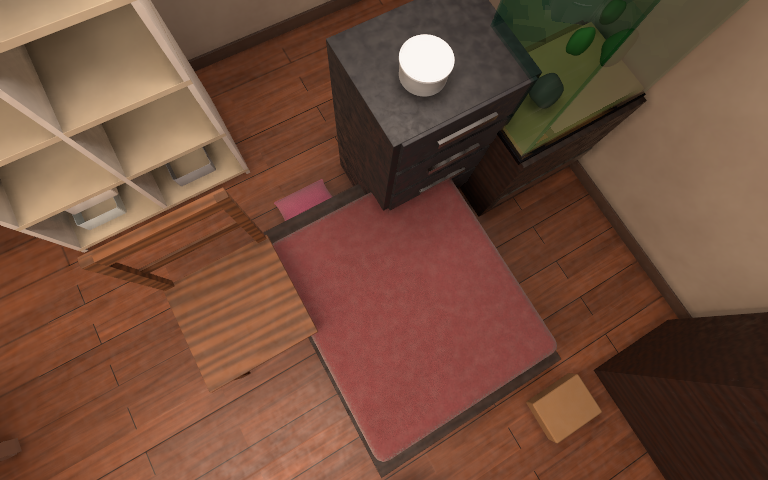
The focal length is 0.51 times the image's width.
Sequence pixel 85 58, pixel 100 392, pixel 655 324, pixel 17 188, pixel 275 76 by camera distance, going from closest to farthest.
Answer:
pixel 85 58 → pixel 17 188 → pixel 100 392 → pixel 655 324 → pixel 275 76

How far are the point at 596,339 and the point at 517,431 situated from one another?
68.1 cm

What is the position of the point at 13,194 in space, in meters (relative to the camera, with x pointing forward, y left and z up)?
(1.823, 1.668, 0.205)

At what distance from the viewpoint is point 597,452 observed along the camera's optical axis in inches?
83.78

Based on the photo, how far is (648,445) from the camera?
6.875 ft

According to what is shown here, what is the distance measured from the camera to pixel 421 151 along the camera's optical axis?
1.476 metres

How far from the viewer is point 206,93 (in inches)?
89.46

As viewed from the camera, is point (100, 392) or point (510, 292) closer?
point (510, 292)

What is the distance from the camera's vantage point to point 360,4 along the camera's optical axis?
274.8cm

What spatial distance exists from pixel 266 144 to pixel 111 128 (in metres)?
0.790

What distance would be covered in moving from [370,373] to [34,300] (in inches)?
73.34

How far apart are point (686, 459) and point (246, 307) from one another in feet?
6.920

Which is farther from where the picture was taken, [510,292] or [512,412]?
[512,412]

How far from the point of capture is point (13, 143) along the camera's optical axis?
1454 mm

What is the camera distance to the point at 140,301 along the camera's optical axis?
2.191 m

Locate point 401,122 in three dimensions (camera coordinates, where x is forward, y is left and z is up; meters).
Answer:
(1.369, -0.059, 0.397)

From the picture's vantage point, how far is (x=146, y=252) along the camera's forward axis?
7.407ft

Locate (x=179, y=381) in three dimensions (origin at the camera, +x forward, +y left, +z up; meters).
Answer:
(2.103, 1.062, -0.735)

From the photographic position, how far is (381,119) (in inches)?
53.85

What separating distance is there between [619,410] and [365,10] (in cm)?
289.4

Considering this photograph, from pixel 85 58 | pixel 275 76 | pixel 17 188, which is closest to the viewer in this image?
pixel 85 58

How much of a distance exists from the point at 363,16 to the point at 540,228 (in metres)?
1.819

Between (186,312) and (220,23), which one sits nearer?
(186,312)
